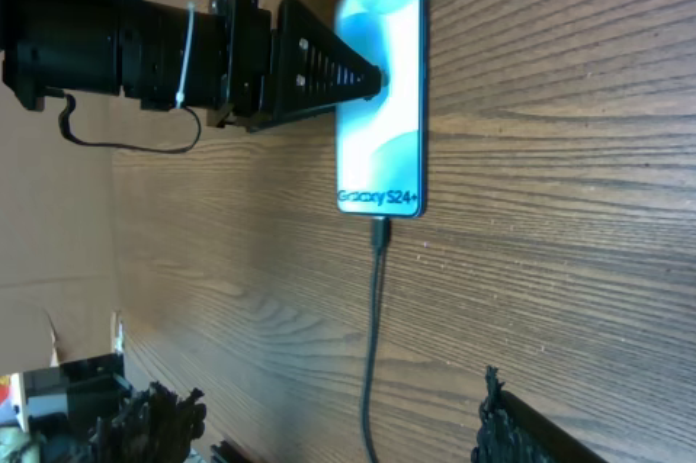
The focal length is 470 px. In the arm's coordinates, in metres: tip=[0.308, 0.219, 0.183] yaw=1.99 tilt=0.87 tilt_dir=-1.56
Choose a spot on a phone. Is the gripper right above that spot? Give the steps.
Phone: at (382, 10)
Where the gripper would land: (638, 282)
Offset right in the picture ≈ -0.162 m
Offset up in the picture ≈ 0.163 m
Picture right, in the arm's axes = (cos(yaw), sin(yaw)) = (cos(1.99), sin(1.99)) = (-0.407, 0.913)
Picture up, in the arm's axes = (-sin(yaw), cos(yaw)) = (-0.913, -0.407)
Move = offset right × picture right + offset up × picture up = -0.162 × (-0.407, 0.913) + 0.163 × (-0.913, -0.407) = (-0.083, -0.214) m
New position = tip + move = (0.308, 0.219) + (-0.083, -0.214) = (0.225, 0.005) m
Length of the move = √((-0.083)² + (-0.214)²) = 0.230 m
Lined up (within 0.02 m)? 0.230 ≥ 0.02, so no
